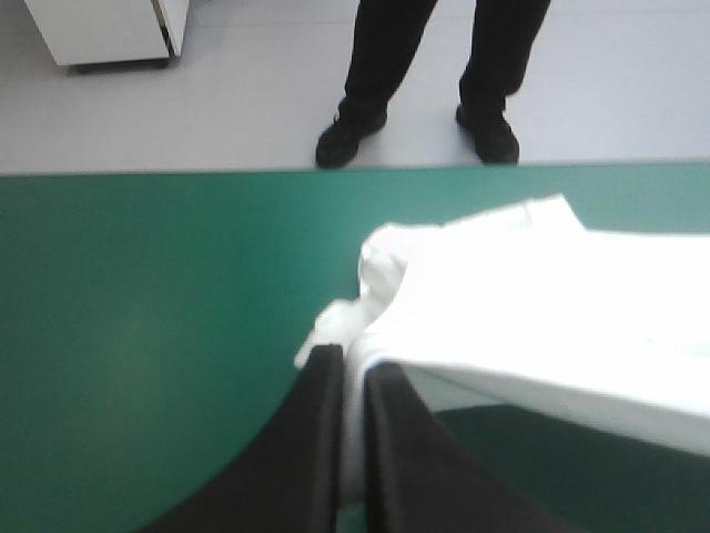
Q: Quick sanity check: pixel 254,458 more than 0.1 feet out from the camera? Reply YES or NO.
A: YES
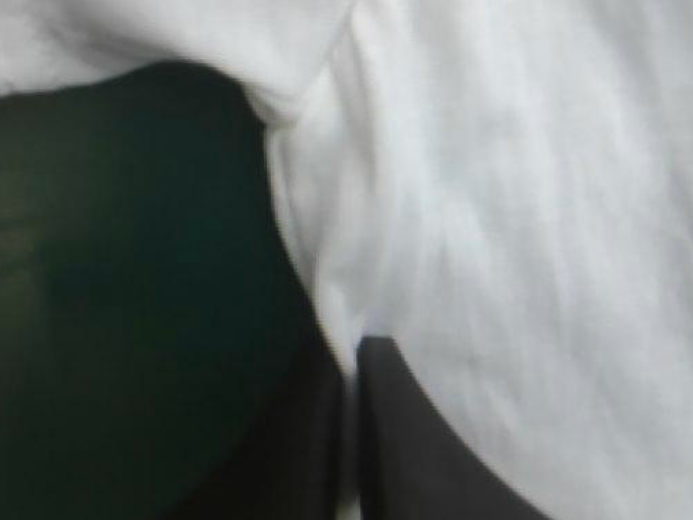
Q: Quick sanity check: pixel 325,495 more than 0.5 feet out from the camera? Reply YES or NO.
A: NO
